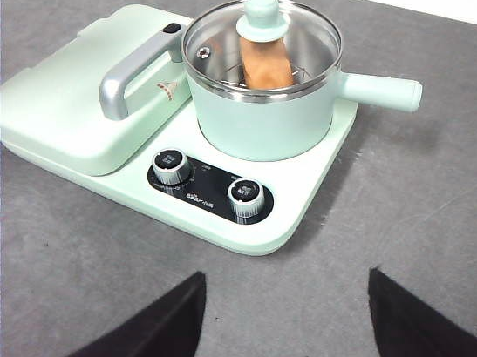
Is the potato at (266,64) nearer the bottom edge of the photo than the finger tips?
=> No.
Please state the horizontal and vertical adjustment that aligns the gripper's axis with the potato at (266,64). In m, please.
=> 0.02 m to the left, then 0.05 m up.
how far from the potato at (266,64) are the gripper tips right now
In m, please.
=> Approx. 0.30 m.
